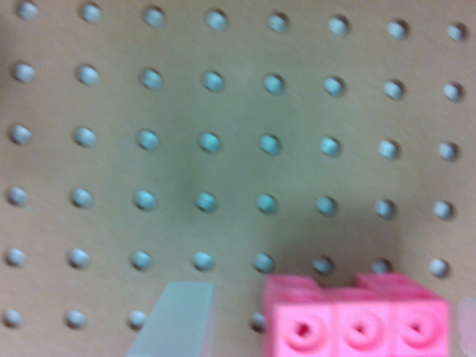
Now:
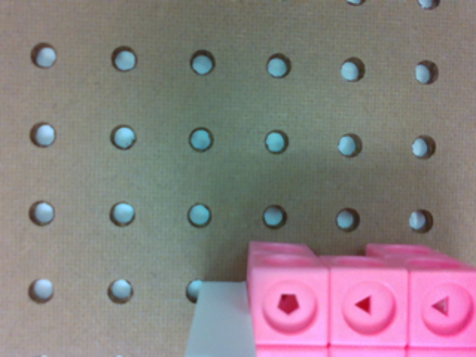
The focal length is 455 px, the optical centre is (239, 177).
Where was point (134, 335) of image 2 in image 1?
out of view
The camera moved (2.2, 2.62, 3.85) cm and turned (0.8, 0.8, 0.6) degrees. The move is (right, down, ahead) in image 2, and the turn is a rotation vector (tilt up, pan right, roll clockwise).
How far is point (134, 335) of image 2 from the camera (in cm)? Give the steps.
Match in image 1: out of view, so can't triangulate
Depth by eye ≈ 15.1 cm
